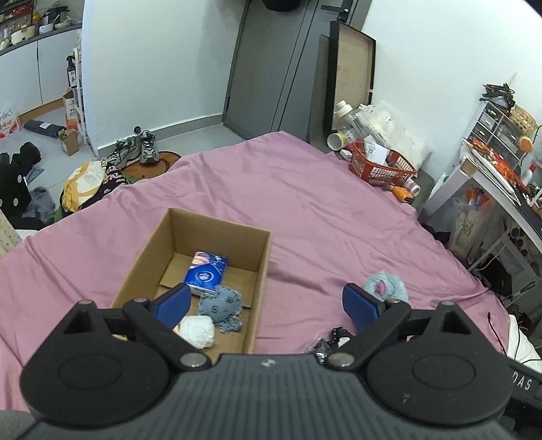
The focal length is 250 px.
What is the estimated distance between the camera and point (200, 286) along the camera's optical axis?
1.067ft

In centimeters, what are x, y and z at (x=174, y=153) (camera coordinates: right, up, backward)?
(-52.3, 40.7, -130.6)

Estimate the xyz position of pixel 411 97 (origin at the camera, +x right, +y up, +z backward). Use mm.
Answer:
(596, 533, -819)

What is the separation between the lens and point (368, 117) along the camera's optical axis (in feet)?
2.609

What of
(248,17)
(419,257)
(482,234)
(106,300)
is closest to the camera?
(106,300)

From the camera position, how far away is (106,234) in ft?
1.227

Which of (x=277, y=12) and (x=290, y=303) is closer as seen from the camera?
(x=290, y=303)

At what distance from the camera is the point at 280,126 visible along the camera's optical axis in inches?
53.97

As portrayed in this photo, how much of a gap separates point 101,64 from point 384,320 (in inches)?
54.97

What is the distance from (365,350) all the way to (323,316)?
0.316 meters

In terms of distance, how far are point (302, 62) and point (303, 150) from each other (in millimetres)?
747

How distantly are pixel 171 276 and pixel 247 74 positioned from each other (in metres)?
1.427

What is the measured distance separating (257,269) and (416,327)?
315 mm

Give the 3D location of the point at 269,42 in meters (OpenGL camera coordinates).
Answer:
(0.010, 1.030, -1.134)

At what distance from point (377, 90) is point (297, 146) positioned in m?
0.584

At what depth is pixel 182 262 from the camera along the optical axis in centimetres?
38.1

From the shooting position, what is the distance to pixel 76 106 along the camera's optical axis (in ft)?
3.656

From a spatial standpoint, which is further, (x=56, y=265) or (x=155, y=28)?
(x=155, y=28)

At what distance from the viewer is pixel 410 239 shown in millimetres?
520

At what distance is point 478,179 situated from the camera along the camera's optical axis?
44.3 cm

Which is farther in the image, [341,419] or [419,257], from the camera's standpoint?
[419,257]

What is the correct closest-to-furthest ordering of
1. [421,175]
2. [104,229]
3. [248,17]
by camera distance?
1. [104,229]
2. [421,175]
3. [248,17]

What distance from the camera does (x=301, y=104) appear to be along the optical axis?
1215mm
